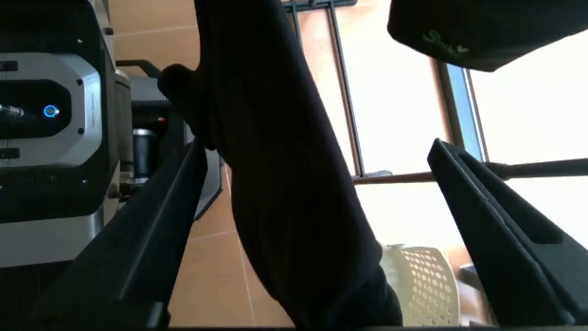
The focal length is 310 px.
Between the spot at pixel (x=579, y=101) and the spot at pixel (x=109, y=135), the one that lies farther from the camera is the spot at pixel (x=579, y=101).
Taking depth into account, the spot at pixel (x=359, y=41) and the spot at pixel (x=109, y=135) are 1.07 m apart.
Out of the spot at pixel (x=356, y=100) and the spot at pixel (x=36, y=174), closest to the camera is the spot at pixel (x=36, y=174).
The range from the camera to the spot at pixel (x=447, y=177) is 0.12 m.
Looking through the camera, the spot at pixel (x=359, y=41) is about 1.22 m away.
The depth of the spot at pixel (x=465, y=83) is 1.22 m.
